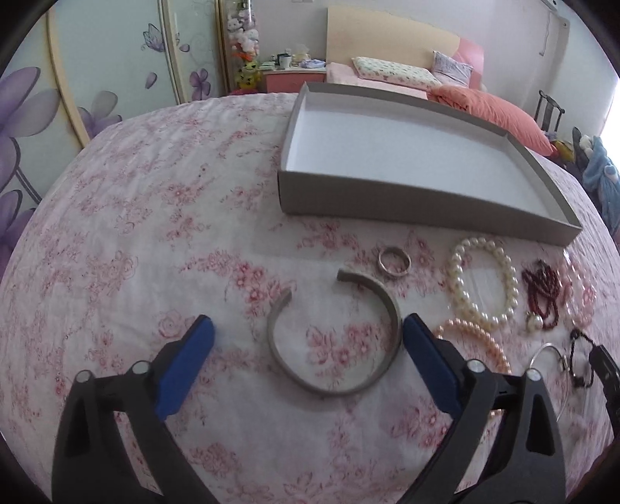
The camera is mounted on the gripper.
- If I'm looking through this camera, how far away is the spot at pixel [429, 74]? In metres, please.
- approx. 1.305 metres
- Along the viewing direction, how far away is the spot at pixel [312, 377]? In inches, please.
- approx. 4.0 inches
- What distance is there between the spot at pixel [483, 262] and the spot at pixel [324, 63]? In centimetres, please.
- approx. 200.1 centimetres
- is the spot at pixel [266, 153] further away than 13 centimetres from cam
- yes
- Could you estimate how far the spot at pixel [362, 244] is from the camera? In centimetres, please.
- approx. 14.6 centimetres
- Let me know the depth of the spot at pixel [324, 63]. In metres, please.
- approx. 1.452 metres
